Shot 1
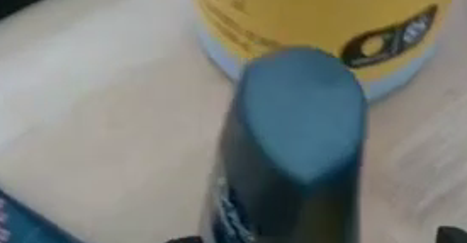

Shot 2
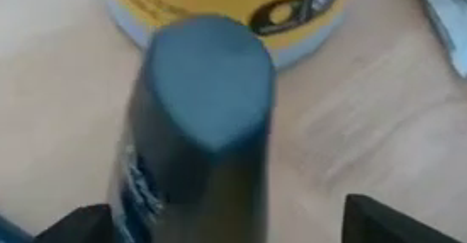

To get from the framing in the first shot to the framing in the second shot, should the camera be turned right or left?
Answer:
right
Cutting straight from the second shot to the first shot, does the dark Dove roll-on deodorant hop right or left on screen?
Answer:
right
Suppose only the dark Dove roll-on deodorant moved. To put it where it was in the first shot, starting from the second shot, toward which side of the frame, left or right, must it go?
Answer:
right
